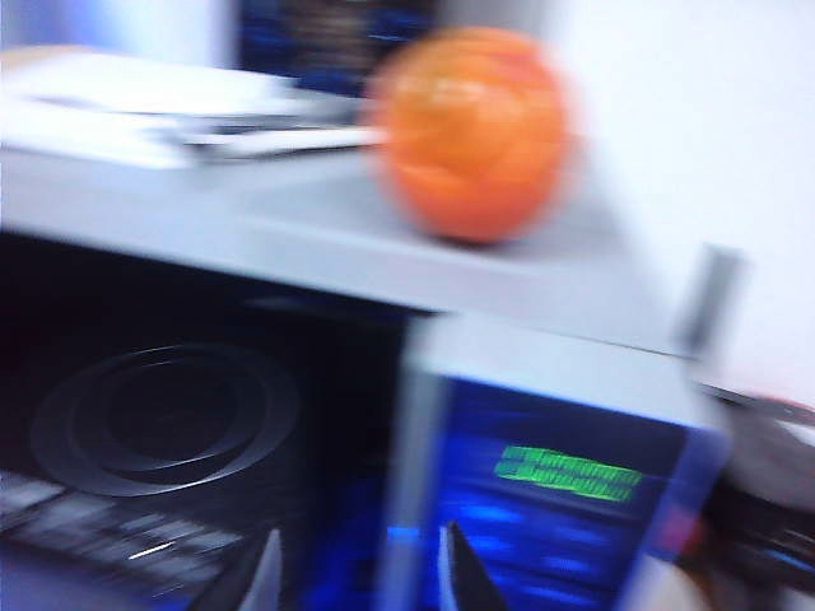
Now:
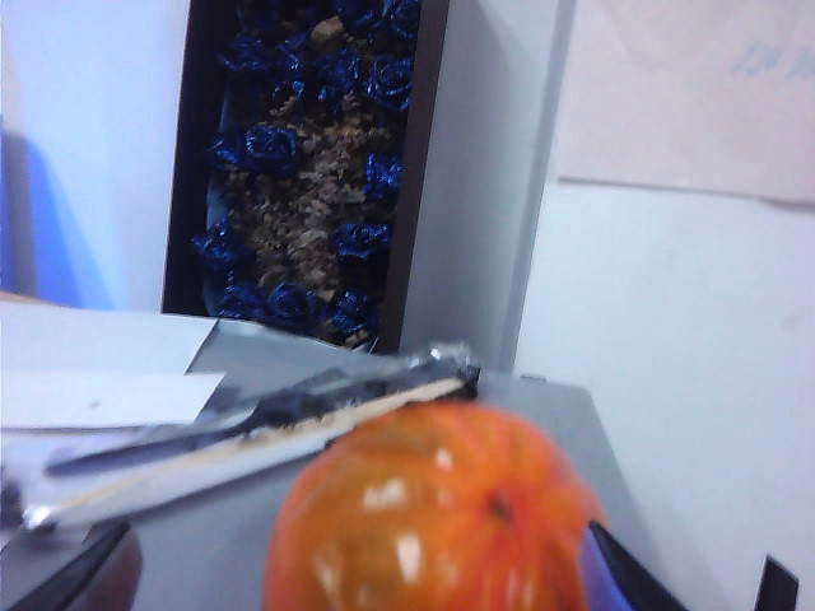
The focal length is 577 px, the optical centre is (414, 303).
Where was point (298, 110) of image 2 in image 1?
out of view
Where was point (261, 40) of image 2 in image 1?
out of view
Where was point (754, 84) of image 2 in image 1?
out of view
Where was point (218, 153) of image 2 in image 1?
out of view
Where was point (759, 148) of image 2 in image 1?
out of view
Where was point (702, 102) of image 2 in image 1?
out of view
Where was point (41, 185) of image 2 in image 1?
out of view
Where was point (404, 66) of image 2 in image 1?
out of view
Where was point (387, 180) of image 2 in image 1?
out of view
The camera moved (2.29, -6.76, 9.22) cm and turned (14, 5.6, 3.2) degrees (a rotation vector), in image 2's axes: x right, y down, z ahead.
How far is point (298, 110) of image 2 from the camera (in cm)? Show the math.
Match in image 1: out of view, so can't triangulate
Depth ≈ 55.5 cm
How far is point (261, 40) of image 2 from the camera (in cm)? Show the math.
Match in image 1: out of view, so can't triangulate
Depth ≈ 55.3 cm
